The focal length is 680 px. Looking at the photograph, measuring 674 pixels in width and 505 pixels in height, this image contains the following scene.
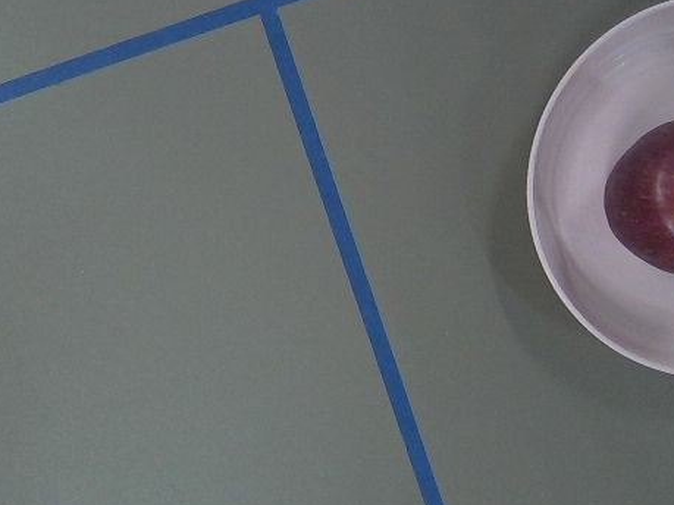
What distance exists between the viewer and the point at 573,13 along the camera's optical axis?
1.222ft

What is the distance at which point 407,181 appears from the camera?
0.380 metres

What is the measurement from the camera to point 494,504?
397mm

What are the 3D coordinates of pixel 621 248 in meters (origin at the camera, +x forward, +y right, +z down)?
(0.377, 0.156, -0.002)

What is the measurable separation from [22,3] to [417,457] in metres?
0.338

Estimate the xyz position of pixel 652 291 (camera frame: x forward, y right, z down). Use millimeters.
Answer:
(379, 173, 21)

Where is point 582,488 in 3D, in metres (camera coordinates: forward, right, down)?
(0.396, 0.139, 0.133)

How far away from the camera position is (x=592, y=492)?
39.7cm

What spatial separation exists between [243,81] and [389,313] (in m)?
0.154

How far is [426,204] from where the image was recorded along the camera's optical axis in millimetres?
381

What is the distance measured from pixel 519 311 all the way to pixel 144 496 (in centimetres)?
23.8

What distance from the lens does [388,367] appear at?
0.388m

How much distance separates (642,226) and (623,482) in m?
0.160

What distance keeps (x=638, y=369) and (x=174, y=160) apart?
0.937ft

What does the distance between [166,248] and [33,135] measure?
0.098 m

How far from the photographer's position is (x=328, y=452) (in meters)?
0.393

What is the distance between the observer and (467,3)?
0.371 m

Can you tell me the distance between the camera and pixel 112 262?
382 millimetres
